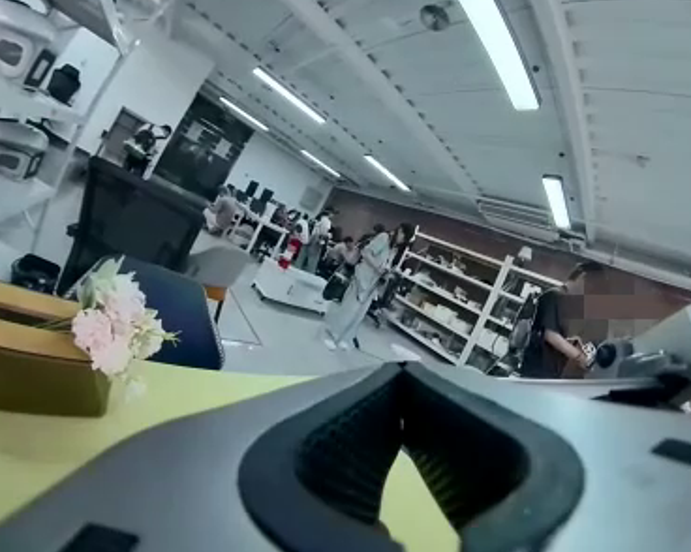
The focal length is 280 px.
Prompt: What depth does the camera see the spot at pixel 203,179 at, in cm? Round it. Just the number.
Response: 463

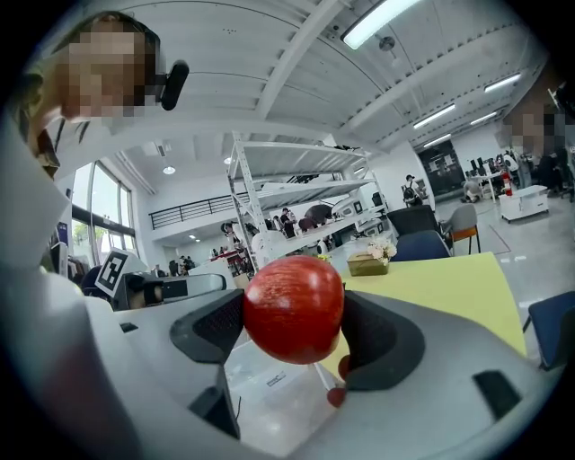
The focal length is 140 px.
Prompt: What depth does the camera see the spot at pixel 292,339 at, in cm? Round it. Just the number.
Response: 7

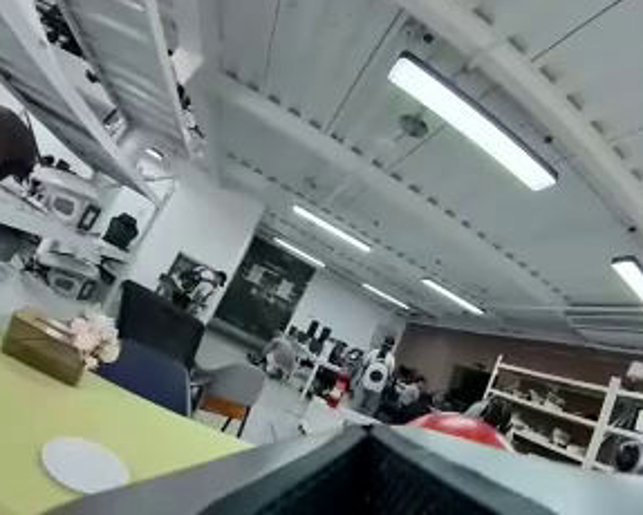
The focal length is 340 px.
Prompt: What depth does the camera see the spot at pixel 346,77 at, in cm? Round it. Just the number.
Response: 241

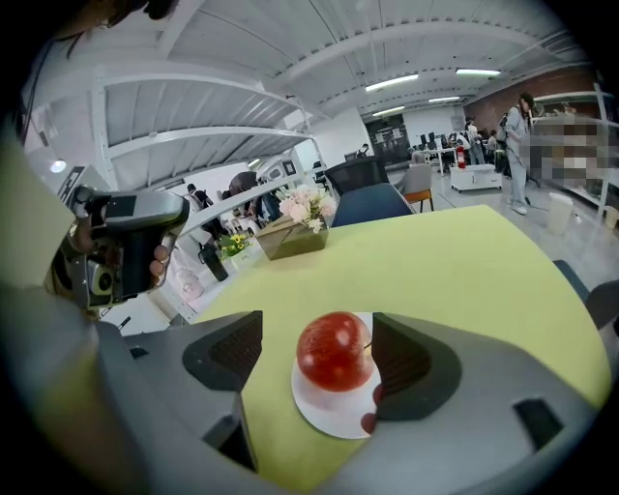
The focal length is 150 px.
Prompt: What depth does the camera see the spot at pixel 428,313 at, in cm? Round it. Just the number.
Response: 16

